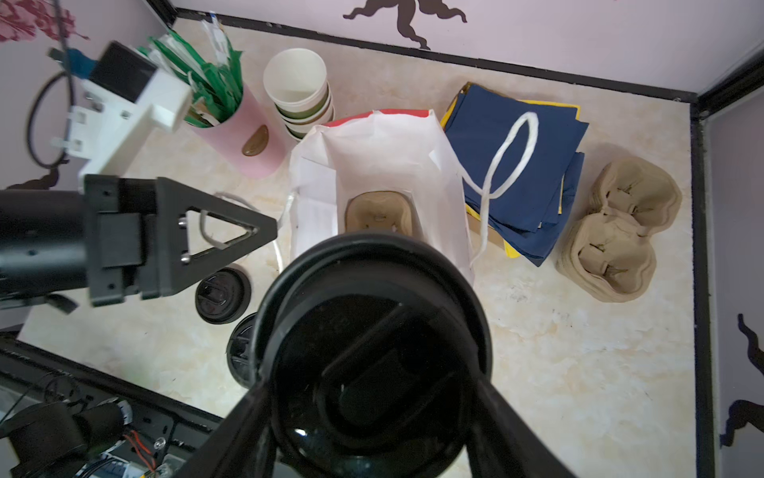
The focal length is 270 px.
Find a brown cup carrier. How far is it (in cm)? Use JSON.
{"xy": [606, 259], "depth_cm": 41.8}
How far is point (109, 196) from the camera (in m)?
0.144
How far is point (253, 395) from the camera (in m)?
0.078
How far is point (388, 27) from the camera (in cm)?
57.5
